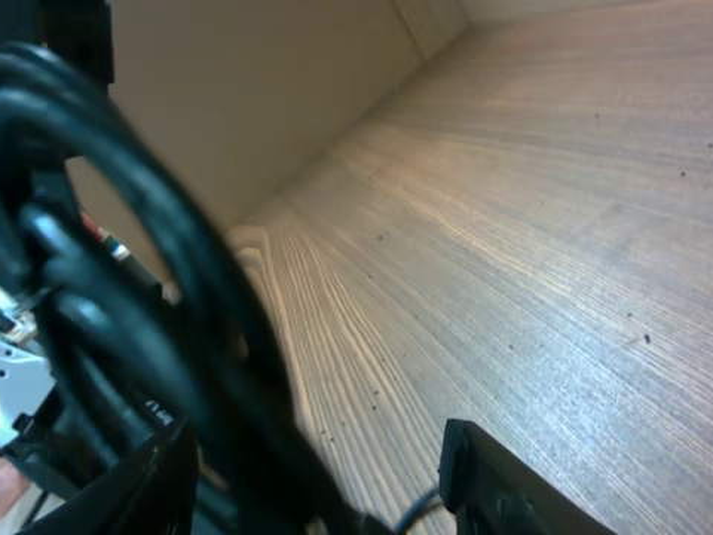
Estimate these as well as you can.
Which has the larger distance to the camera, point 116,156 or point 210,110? point 210,110
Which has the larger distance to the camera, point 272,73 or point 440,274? point 272,73
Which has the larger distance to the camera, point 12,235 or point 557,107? point 557,107
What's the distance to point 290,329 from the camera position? roughly 55.7 centimeters
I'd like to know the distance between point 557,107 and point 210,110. roughly 58.0 centimeters
